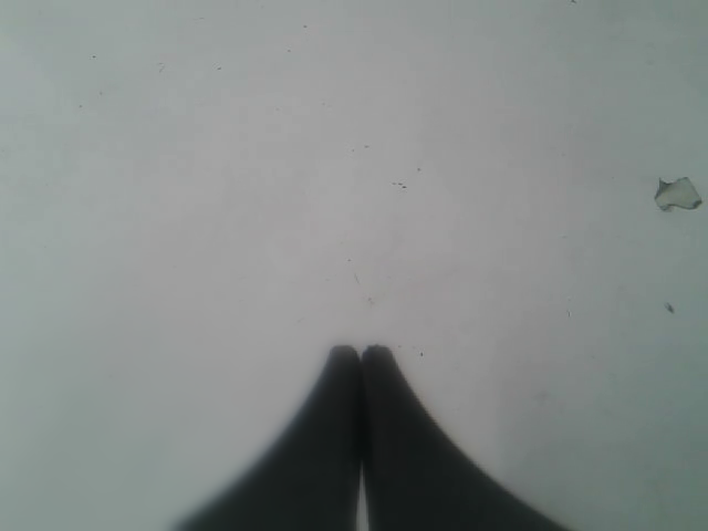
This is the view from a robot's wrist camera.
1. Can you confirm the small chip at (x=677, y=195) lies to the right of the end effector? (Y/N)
Y
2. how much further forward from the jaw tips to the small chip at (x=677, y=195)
Projected onto the approach axis, the distance from the fingertips to the small chip at (x=677, y=195) comes to 167 mm.
